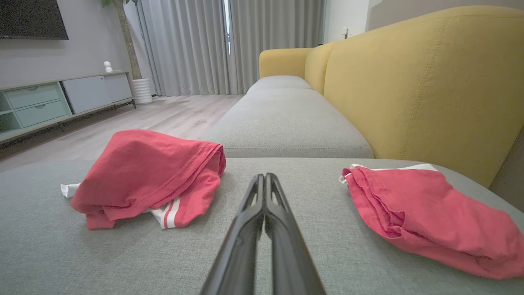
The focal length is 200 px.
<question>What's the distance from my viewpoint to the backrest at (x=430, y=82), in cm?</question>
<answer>roughly 44.8 cm</answer>
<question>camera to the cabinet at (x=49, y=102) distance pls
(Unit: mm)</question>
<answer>roughly 1668 mm</answer>
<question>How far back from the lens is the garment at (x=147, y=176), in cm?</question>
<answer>roughly 25.7 cm</answer>
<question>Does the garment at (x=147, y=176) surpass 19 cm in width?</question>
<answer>no</answer>
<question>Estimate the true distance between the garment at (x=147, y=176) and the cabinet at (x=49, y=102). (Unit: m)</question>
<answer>roughly 2.281 m</answer>
